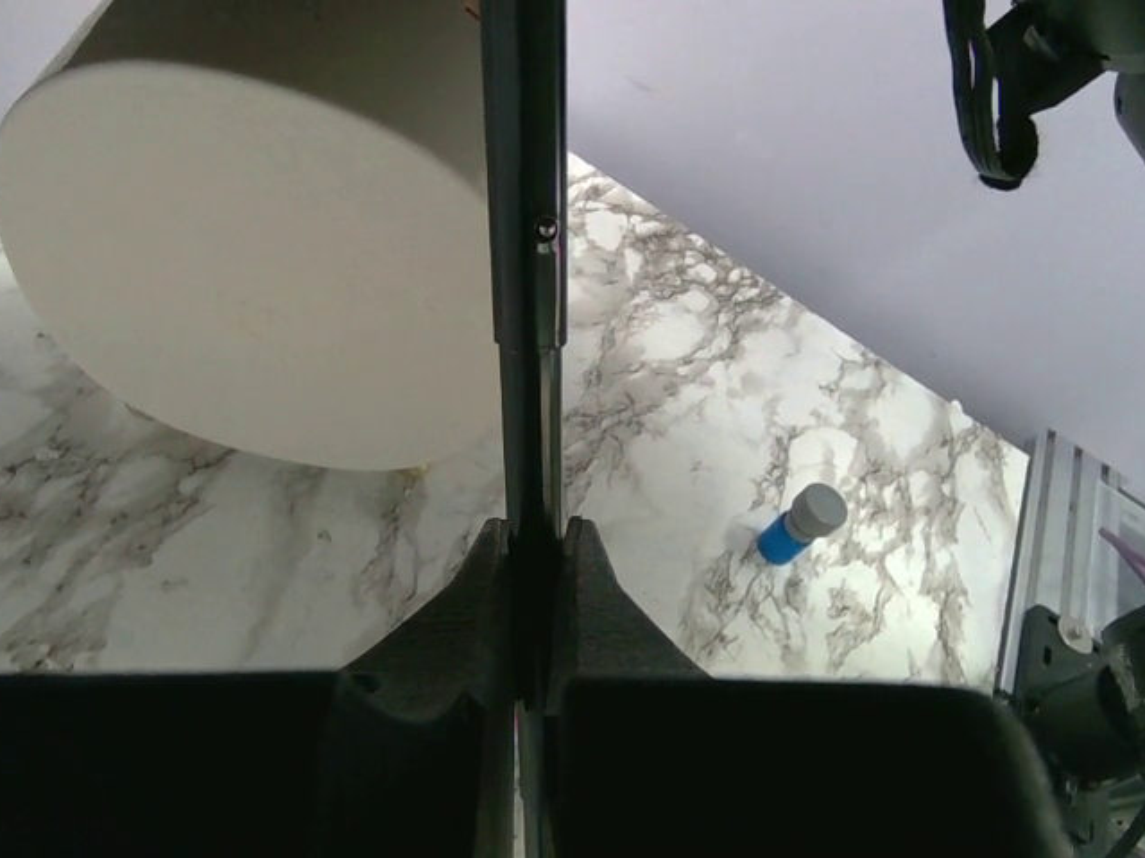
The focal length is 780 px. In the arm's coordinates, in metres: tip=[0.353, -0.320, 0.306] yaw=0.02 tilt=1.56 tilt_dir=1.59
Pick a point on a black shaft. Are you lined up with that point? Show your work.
Black shaft: pixel (525, 269)
Spot straight below the gripper: (371, 852)
Error right in the picture ≈ -0.021 m (measured parallel to the ground, though from here the point appears right of the landing spot)
Error up in the picture ≈ -0.007 m (measured parallel to the ground, though from here the point appears above the landing spot)
Picture right, in the arm's axes = (cos(yaw), sin(yaw)) = (cos(0.02), sin(0.02)) = (1.000, 0.020)
Picture up, in the arm's axes = (-sin(yaw), cos(yaw)) = (-0.020, 1.000)
Move = error right × picture right + error up × picture up = -0.021 × (1.000, 0.020) + (-0.007) × (-0.020, 1.000) = (-0.021, -0.007) m
New position = tip + move = (0.353, -0.320) + (-0.021, -0.007) = (0.332, -0.327) m
Length of the move = √((-0.021)² + (-0.007)²) = 0.022 m
Lined up (within 0.02 m)? 0.022 ≥ 0.02, so no
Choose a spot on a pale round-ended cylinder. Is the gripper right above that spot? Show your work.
Pale round-ended cylinder: pixel (244, 269)
Spot straight below the gripper: (371, 852)
Error right in the picture ≈ -0.101 m
Error up in the picture ≈ 0.179 m
Picture right, in the arm's axes = (cos(yaw), sin(yaw)) = (cos(0.02), sin(0.02)) = (1.000, 0.020)
Picture up, in the arm's axes = (-sin(yaw), cos(yaw)) = (-0.020, 1.000)
Move = error right × picture right + error up × picture up = -0.101 × (1.000, 0.020) + 0.179 × (-0.020, 1.000) = (-0.105, 0.177) m
New position = tip + move = (0.353, -0.320) + (-0.105, 0.177) = (0.248, -0.143) m
Length of the move = √((-0.105)² + 0.177²) = 0.206 m
Lined up (within 0.02 m)? 0.206 ≥ 0.02, so no
